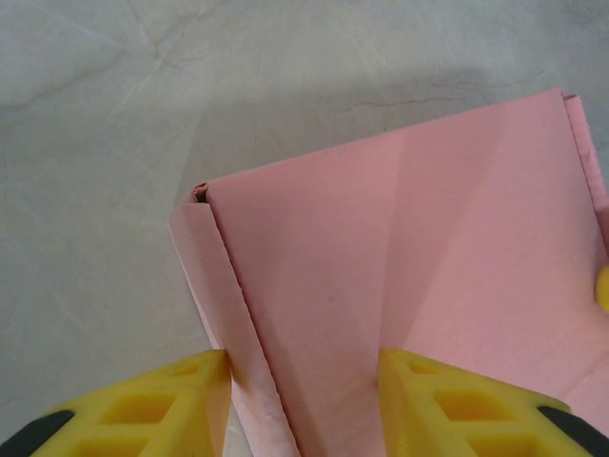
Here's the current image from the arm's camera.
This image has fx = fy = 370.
The point at (x=538, y=25) — depth? In mm, please.
=> 211
depth of the pink card at (x=409, y=248)
In mm, please.
=> 101
How far away does the point at (x=139, y=126) sit from the point where this was shot? In mm, please.
=> 114
Could you estimate how far the point at (x=239, y=24) is from the camera? In mm, please.
=> 132
Roughly how far is the pink card at (x=409, y=248) from the point at (x=588, y=345) in the actual scene? In mm, please.
=> 89
How far into the scene is the point at (x=442, y=47), counting from the camera? In mm, please.
=> 175
